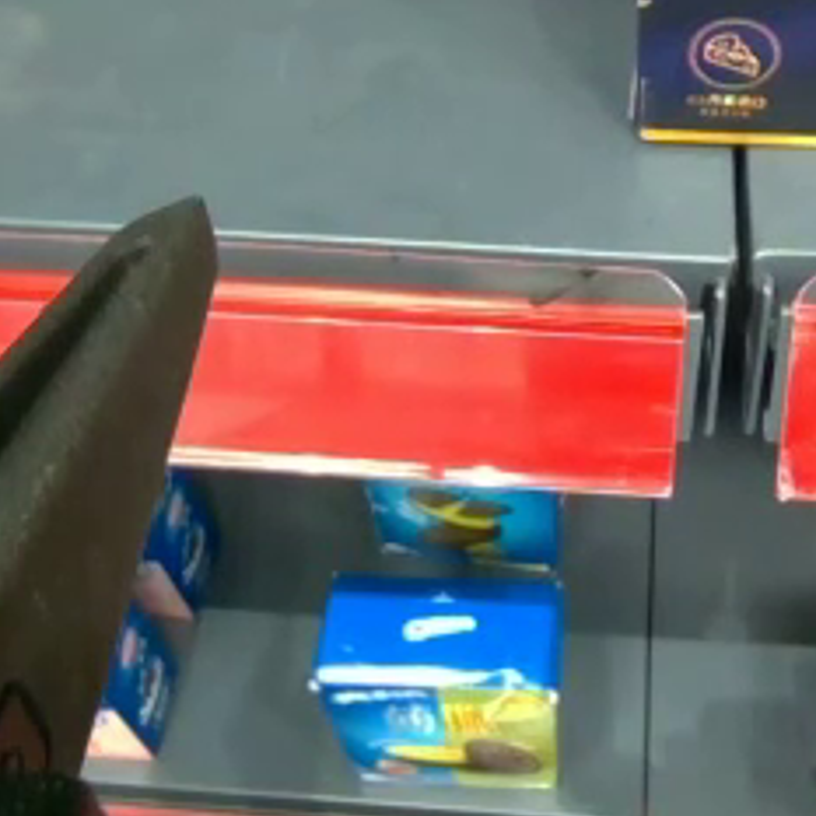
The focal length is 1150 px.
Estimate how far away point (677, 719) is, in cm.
55.3
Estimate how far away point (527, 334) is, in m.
0.215
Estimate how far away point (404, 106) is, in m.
0.242
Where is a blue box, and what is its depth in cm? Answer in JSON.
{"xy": [439, 646], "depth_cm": 45.0}
